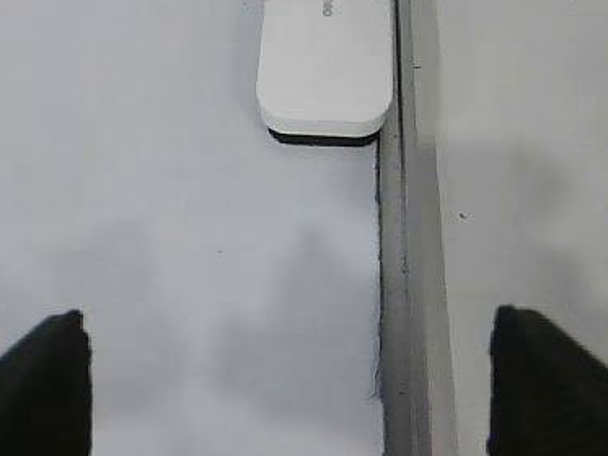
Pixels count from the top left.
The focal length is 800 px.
Could you estimate how far the point at (259, 72) is from the camera? Use centimetres. Answer in JSON. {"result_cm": 36}
Report the depth value at the point at (72, 253). Use centimetres. Answer in JSON. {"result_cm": 33}
how much behind the point at (396, 272) is the point at (455, 13)
Use centimetres. Answer in JSON. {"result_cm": 9}
So how far away from us is the point at (212, 350) in this picture? Use centimetres. Answer in JSON. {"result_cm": 31}
Would you say the point at (255, 321) sits under 68 cm away from the camera? Answer in JSON. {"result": true}
How far from the point at (255, 321) is the point at (396, 272)? Use centimetres. Answer in JSON. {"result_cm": 6}
How far away does the point at (154, 106) sit from the point where this was shot? Use centimetres. Answer in JSON. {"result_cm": 38}
How far off is the point at (154, 106) from the point at (212, 350)? Use centimetres. Answer in JSON. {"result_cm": 13}
